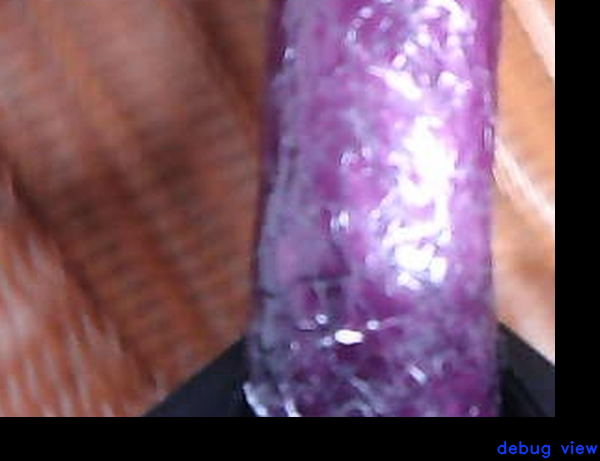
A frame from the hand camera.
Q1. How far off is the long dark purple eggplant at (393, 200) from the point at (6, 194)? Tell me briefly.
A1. Straight line: 0.131 m.

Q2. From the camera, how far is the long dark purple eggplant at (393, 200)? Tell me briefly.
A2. It's 0.087 m away.

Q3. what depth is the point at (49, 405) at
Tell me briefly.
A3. I'd say 0.188 m.

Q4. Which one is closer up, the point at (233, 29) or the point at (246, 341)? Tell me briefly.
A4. It looks like the point at (246, 341) is nearer.

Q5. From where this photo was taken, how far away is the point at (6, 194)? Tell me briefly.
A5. The point at (6, 194) sits about 0.197 m away.

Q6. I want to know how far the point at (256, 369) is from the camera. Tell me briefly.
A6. It's 0.094 m away.

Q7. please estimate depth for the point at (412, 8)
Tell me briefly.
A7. It's about 0.089 m away.

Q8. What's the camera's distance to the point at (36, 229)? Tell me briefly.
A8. 0.199 m.

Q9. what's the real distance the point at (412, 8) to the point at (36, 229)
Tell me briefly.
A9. approx 0.132 m

